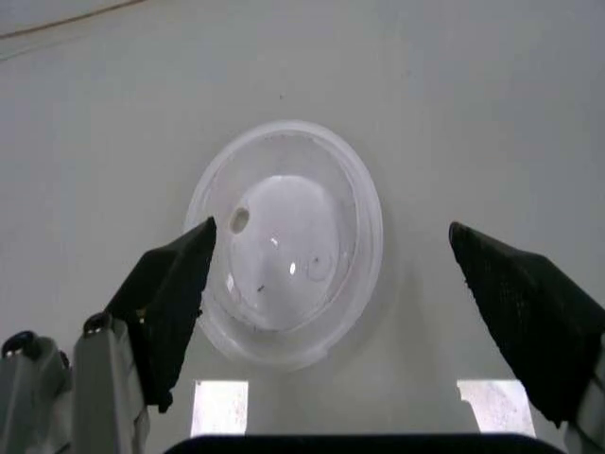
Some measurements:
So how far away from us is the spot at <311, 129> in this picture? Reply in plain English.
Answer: Roughly 16.8 cm.
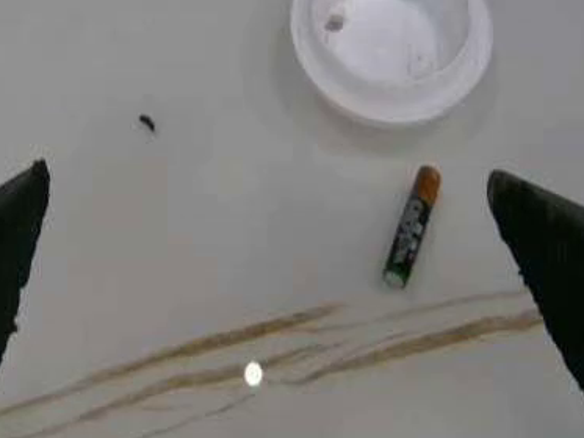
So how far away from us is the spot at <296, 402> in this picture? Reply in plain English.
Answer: Roughly 18.5 cm.
